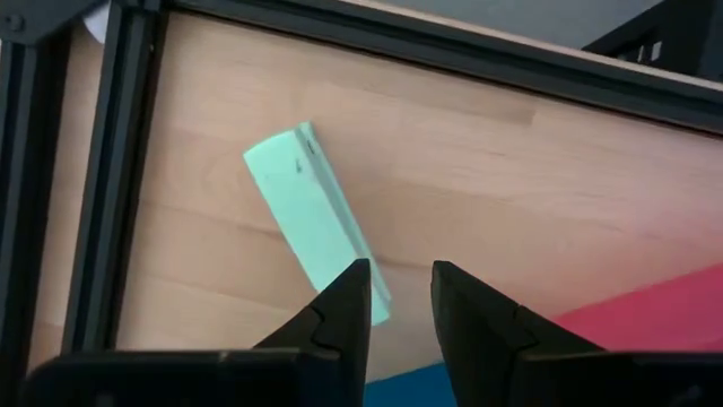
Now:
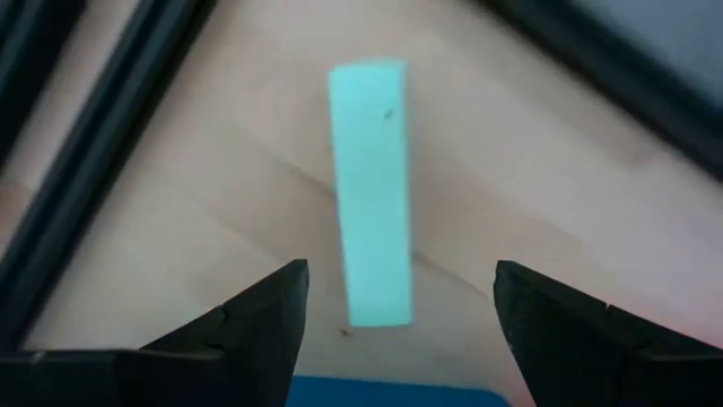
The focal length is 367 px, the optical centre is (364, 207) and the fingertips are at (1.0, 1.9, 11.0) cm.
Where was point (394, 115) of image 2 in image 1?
[304, 168]
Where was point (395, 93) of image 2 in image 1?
[299, 150]
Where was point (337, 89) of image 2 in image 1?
[252, 165]
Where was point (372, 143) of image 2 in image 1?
[290, 193]
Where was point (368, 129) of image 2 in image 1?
[288, 185]
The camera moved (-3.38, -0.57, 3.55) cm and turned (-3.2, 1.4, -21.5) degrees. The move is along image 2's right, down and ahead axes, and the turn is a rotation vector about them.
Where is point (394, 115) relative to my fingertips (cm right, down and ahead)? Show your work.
Match in image 1: (304, 168)
Lens distortion: small
Without the rotation = (304, 168) rotated by (3.2, -1.4, 21.5) degrees = (317, 126)
Disparity in x = 317 - 394 = -77 px
Pixels from centre = 317 - 364 = -47 px
Depth = (focal length * move right - pixels from centre * move ahead) / disparity = (367 * (-3.38) - (-47) * 3.55) / (-77) = (-1240.46 - (-166.85)) / (-77) = -1073.61 / (-77) = 13.9 cm
Right of the camera = (x - centre x) * depth / focal length = (394 - 364) * 13.9 / 367 = 1.1 cm
Down from the camera = (y - centre y) * depth / focal length = (115 - 207) * 13.9 / 367 = -3.5 cm
Offset = (right, down, depth) - fingertips = (1.1, -3.5, 13.9) - (1.0, 1.9, 11.0) = (0.1, -5.4, 2.9) cm
If I closed now, would that point be between the fingertips? no
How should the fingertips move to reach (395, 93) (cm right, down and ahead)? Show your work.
Match in image 1: (299, 150)
Lens distortion: small
Without the rotation = (299, 150) rotated by (3.2, -1.4, 21.5) degrees = (319, 107)
Disparity in x = 319 - 395 = -76 px
Pixels from centre = 319 - 364 = -45 px
Depth = (focal length * move right - pixels from centre * move ahead) / disparity = (367 * (-3.38) - (-45) * 3.55) / (-76) = (-1240.46 - (-159.75)) / (-76) = -1080.71 / (-76) = 14.2 cm
Right of the camera = (x - centre x) * depth / focal length = (395 - 364) * 14.2 / 367 = 1.2 cm
Down from the camera = (y - centre y) * depth / focal length = (93 - 207) * 14.2 / 367 = -4.4 cm
Offset = (right, down, depth) - fingertips = (1.2, -4.4, 14.2) - (1.0, 1.9, 11.0) = (0.2, -6.3, 3.2) cm
If I closed now, would that point be between the fingertips? no
